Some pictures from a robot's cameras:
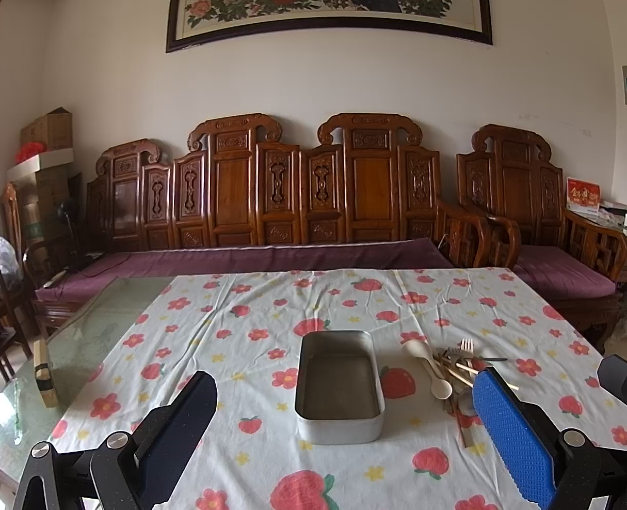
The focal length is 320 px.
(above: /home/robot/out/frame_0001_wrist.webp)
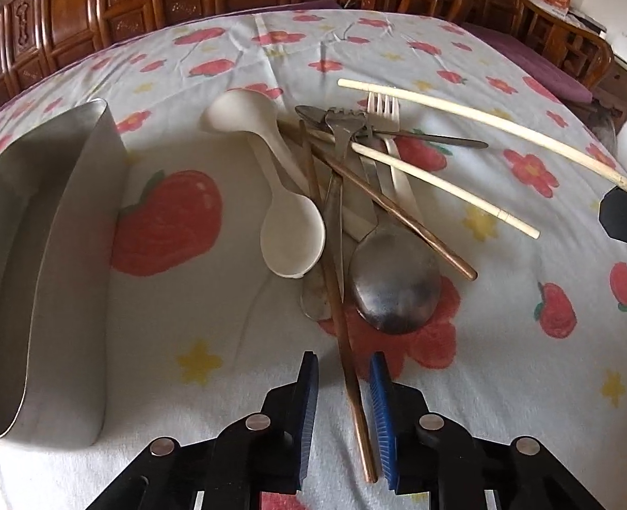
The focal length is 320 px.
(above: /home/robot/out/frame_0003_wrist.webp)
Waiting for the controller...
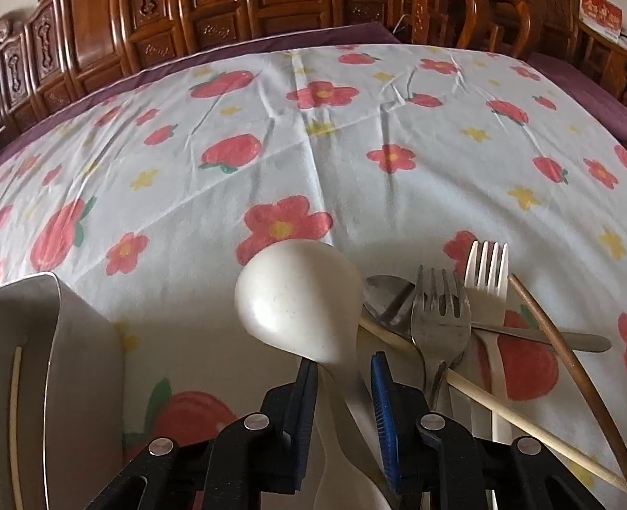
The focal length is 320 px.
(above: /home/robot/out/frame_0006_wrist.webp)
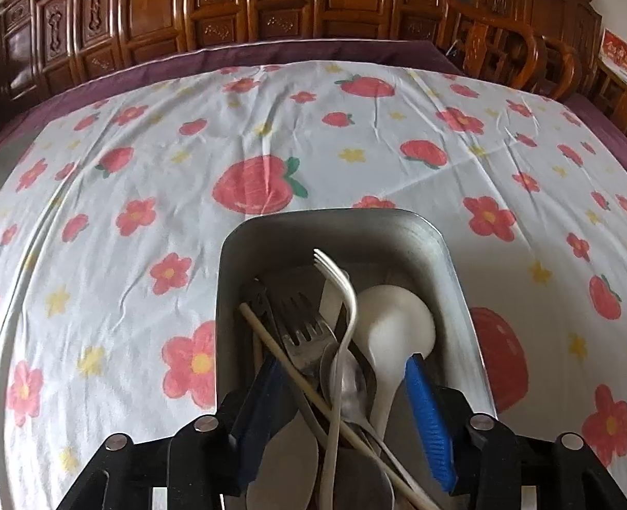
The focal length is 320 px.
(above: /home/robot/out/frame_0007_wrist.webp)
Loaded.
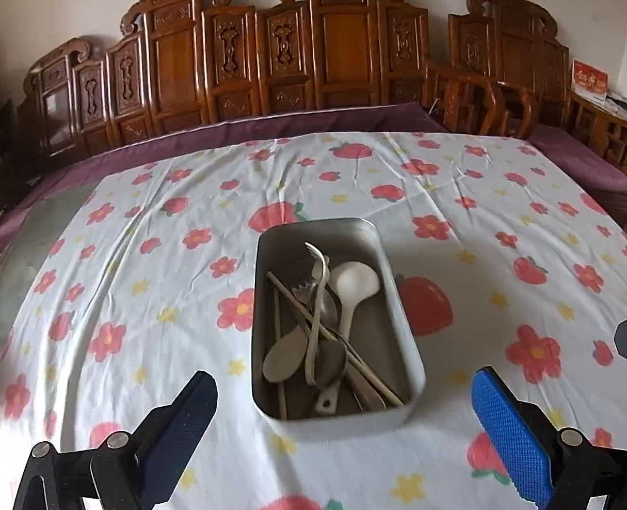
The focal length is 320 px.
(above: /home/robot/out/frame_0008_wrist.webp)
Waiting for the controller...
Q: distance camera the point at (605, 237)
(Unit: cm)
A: 37.4 centimetres.
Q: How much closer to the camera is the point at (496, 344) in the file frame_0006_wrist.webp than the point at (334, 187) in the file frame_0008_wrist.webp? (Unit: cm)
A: 36.4 centimetres.
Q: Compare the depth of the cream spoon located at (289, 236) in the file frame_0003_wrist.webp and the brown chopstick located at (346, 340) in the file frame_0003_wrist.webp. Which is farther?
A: The cream spoon.
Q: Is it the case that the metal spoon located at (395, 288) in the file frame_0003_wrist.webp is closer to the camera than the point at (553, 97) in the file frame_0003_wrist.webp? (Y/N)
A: Y.
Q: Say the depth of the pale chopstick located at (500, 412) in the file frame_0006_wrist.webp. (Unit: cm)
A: 10.4 centimetres.
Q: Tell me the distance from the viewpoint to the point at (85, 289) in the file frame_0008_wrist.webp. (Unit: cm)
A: 37.2 centimetres.
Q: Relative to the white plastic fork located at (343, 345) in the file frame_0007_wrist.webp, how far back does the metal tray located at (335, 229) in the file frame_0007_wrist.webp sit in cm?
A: 3.3 centimetres.
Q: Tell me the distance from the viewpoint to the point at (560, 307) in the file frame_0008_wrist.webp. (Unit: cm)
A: 28.6 centimetres.
